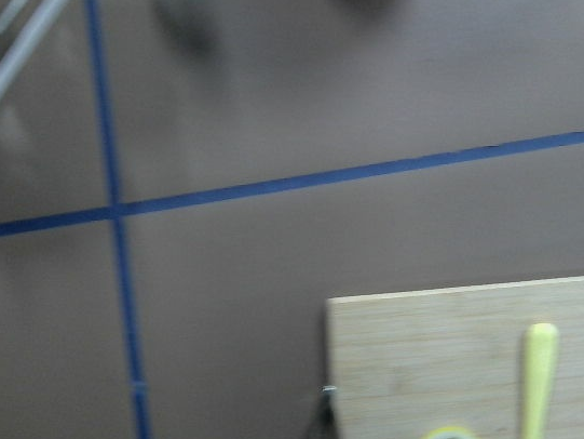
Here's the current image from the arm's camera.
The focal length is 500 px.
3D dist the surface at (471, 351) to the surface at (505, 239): 9.4 cm.
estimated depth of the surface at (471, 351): 37.4 cm.
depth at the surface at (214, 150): 39.6 cm.
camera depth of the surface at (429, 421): 37.1 cm.
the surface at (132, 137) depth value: 39.6 cm.
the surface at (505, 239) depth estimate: 39.5 cm.
